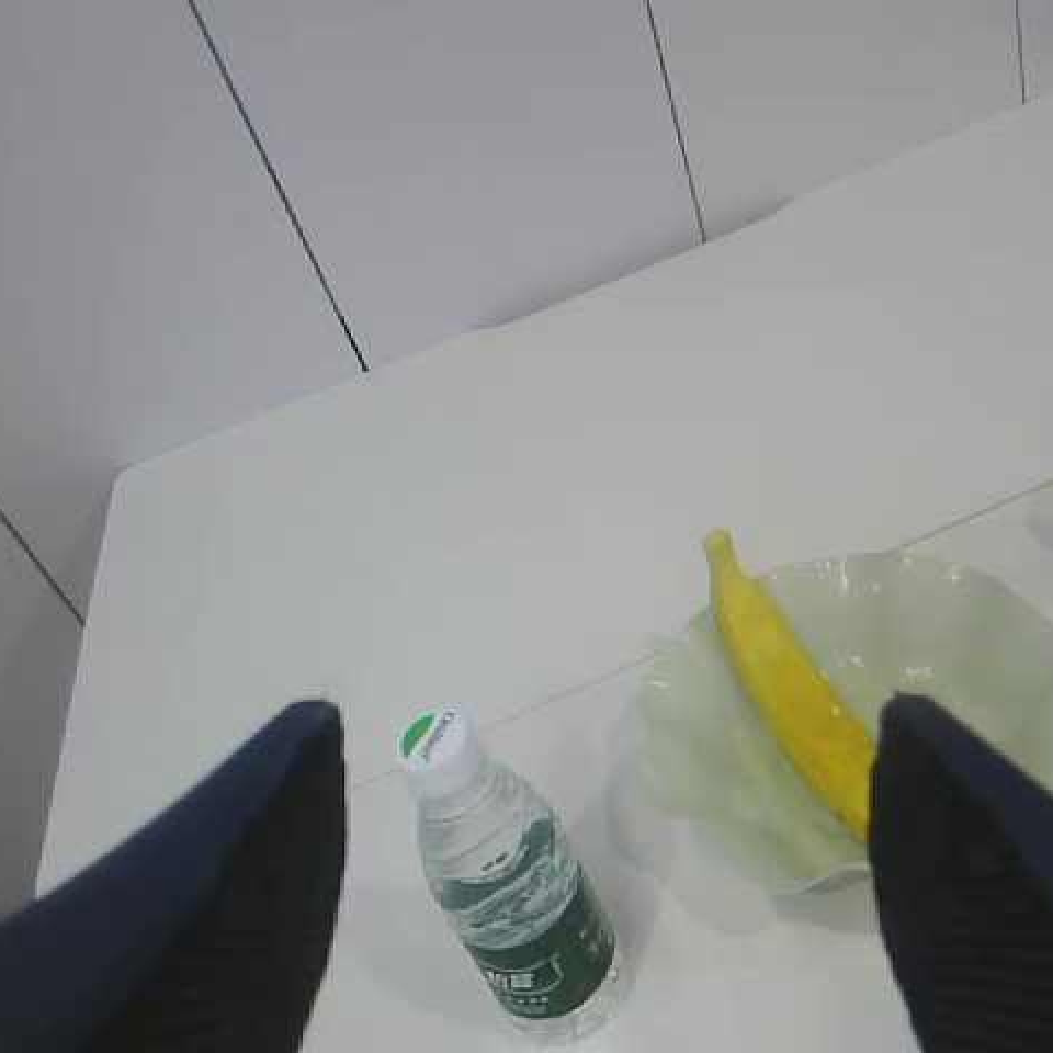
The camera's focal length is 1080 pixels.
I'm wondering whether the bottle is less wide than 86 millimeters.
yep
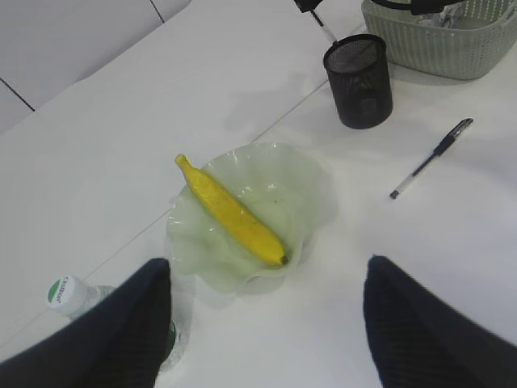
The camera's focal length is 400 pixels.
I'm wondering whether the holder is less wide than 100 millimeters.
yep
